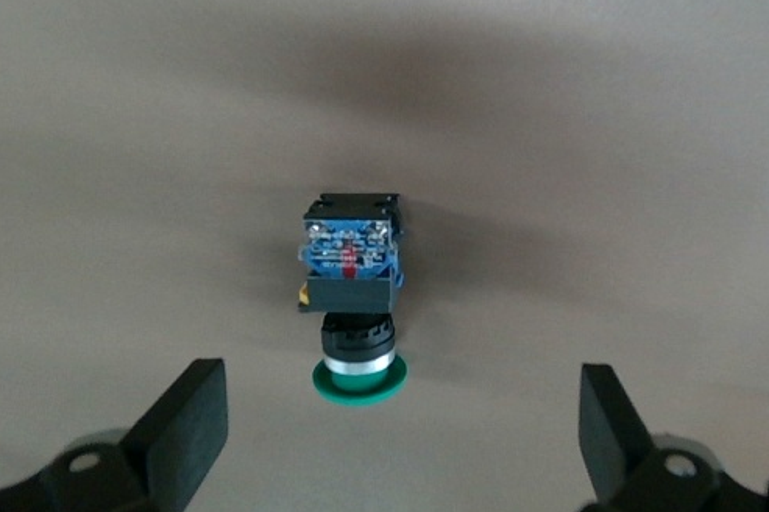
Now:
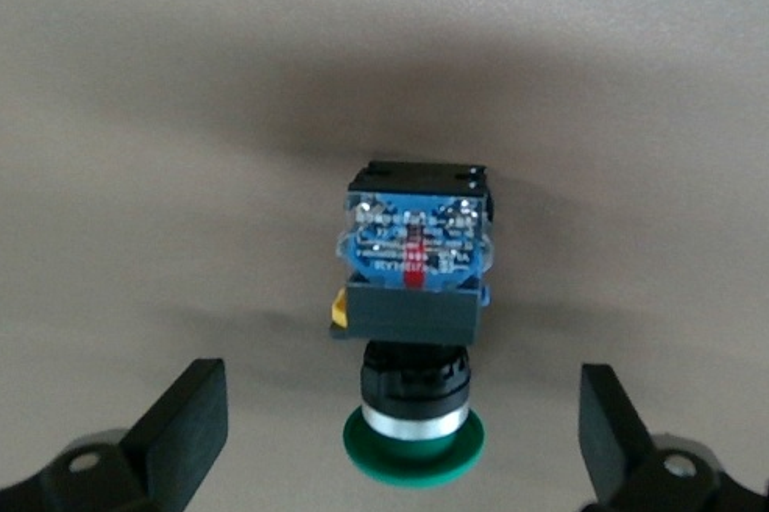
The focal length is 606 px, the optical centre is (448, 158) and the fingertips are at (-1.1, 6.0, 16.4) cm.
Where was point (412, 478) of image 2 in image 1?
[359, 400]
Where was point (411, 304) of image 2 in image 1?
[348, 289]
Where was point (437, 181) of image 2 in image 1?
[362, 209]
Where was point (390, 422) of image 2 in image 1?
[341, 364]
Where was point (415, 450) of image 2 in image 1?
[360, 381]
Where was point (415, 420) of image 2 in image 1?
[358, 362]
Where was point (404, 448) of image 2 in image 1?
[353, 381]
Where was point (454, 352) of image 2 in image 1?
[380, 317]
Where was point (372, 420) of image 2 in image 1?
[329, 364]
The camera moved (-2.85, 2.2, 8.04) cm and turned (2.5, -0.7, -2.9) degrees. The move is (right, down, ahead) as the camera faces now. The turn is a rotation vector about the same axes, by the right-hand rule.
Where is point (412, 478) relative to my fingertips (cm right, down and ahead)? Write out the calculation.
Same point in image 1: (359, 400)
Lens distortion: small
With the camera's turn undone = (359, 400) rotated by (-2.5, 0.7, 2.9) degrees = (352, 426)
Parallax in x = 352 - 412 = -60 px
Pixels from centre = 352 - 448 = -96 px
Depth = (focal length * move right - pixels from centre * move ahead) / parallax = (606 * (-2.85) - (-96) * 8.04) / (-60) = (-1727.1 - (-771.84)) / (-60) = -955.26 / (-60) = 15.9 cm
Right of the camera = (x - centre x) * depth / focal length = (412 - 448) * 15.9 / 606 = -0.9 cm
Down from the camera = (y - centre y) * depth / focal length = (478 - 158) * 15.9 / 606 = 8.4 cm
From the fingertips = (right, down, depth) - fingertips = (-0.9, 8.4, 15.9) - (-1.1, 6.0, 16.4) = (0.2, 2.4, -0.5) cm
Between the fingers? no
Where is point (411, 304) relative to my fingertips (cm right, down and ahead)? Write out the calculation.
Same point in image 1: (348, 289)
Lens distortion: small
With the camera's turn undone = (348, 289) rotated by (-2.5, 0.7, 2.9) degrees = (347, 312)
Parallax in x = 347 - 411 = -64 px
Pixels from centre = 347 - 448 = -101 px
Depth = (focal length * move right - pixels from centre * move ahead) / parallax = (606 * (-2.85) - (-101) * 8.04) / (-64) = (-1727.1 - (-812.04)) / (-64) = -915.06 / (-64) = 14.3 cm
Right of the camera = (x - centre x) * depth / focal length = (411 - 448) * 14.3 / 606 = -0.9 cm
Down from the camera = (y - centre y) * depth / focal length = (304 - 158) * 14.3 / 606 = 3.4 cm
From the fingertips = (right, down, depth) - fingertips = (-0.9, 3.4, 14.3) - (-1.1, 6.0, 16.4) = (0.2, -2.6, -2.1) cm
Between the fingers? no
